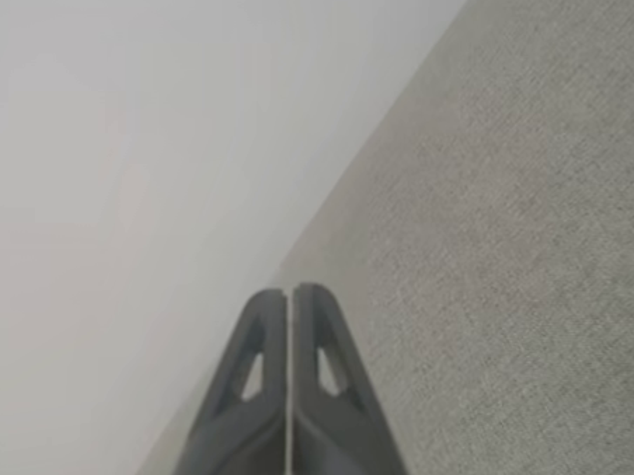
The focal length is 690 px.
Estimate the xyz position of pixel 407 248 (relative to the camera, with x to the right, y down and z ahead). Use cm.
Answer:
(4.2, 0.5, 32.6)

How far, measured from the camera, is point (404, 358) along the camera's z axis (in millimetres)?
290

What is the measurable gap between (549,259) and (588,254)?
0.051ft

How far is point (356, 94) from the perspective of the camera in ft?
2.029

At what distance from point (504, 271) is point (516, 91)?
0.085 m

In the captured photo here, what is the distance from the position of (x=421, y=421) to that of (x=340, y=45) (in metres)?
0.402

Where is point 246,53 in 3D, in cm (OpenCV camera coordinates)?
(-5.9, -15.5, 57.3)

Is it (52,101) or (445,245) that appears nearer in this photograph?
(445,245)

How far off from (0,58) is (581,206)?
0.469m

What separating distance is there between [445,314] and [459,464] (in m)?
0.059

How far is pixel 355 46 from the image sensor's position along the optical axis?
59.5cm

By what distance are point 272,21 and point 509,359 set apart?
1.340 feet

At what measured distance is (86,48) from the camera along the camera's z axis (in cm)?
54.0

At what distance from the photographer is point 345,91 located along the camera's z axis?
24.24 inches

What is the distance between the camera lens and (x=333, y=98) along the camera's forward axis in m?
0.617

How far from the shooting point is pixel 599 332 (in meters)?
0.211

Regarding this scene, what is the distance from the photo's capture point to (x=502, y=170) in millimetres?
281

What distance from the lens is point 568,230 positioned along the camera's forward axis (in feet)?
0.774

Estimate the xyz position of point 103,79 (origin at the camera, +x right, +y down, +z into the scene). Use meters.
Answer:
(-0.176, -0.130, 0.554)
